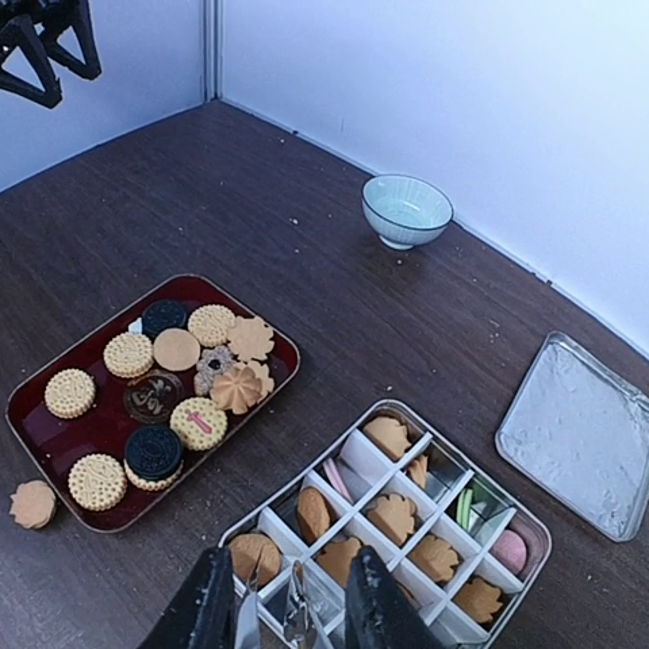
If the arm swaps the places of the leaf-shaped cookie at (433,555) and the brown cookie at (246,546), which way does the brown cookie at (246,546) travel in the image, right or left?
Right.

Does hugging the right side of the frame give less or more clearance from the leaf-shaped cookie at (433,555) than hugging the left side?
Less.

